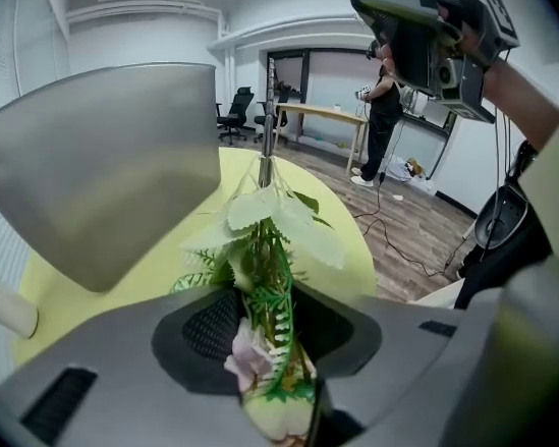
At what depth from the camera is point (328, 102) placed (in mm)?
2288

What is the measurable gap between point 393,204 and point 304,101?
2.522 meters

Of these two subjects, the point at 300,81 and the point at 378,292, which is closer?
the point at 378,292

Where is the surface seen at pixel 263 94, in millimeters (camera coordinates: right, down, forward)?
(-313, -2903, 2728)

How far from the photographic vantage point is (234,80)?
2533 millimetres

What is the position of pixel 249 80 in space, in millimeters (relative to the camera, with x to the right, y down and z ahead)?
(-581, -3084, 2457)

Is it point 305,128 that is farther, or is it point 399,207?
point 305,128

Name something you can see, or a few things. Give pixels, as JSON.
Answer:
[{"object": "basket", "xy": [104, 175]}]

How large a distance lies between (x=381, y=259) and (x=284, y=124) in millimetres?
2614

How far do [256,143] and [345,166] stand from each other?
1665mm

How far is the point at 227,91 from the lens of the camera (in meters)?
2.677

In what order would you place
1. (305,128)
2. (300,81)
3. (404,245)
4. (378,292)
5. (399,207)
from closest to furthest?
(378,292) < (404,245) < (399,207) < (300,81) < (305,128)

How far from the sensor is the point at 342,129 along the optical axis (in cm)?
249.0

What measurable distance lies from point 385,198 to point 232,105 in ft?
10.036

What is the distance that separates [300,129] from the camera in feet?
9.348

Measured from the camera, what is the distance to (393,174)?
82.89 inches

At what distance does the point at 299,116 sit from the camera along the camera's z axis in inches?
104.17

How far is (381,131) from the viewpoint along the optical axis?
127.3cm
